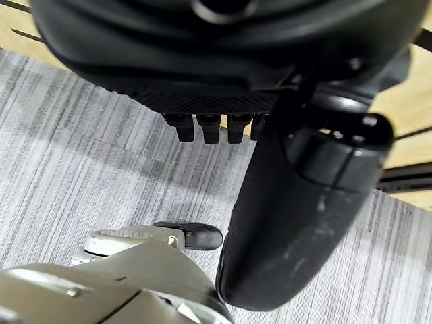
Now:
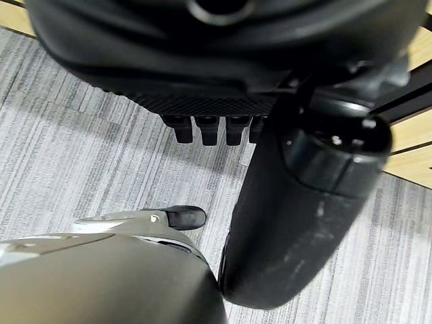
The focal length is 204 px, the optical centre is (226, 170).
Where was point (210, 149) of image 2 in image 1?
hidden
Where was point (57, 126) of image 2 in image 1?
[103, 164]
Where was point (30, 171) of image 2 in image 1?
[76, 210]
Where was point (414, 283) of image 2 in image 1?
out of view
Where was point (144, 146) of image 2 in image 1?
[186, 185]
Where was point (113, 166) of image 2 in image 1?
[156, 205]
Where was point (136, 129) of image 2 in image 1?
[179, 167]
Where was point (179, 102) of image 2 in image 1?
on the gripper
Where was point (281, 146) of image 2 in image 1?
on the gripper
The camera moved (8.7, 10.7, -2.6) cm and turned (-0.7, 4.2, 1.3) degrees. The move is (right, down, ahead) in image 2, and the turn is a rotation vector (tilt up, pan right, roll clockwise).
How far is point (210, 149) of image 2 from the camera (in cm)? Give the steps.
Same point in image 1: hidden, so can't triangulate
Estimated depth ≈ 62.8 cm
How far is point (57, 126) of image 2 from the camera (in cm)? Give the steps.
Same point in image 1: (103, 164)
Lens distortion: small
Without the rotation = (103, 164) rotated by (0.7, -4.2, -1.3) degrees = (81, 164)
Parallax in y = 164 − 126 = 38 px
Pixels from centre = 164 − 170 = -6 px
Depth = (focal length × move down − pixels from centre × move ahead) ÷ parallax = (204 × 10.7 − (-6) × (-2.6)) ÷ 38 = (2182.8 − 15.6) ÷ 38 = 2167.2 ÷ 38 = 57.0 cm
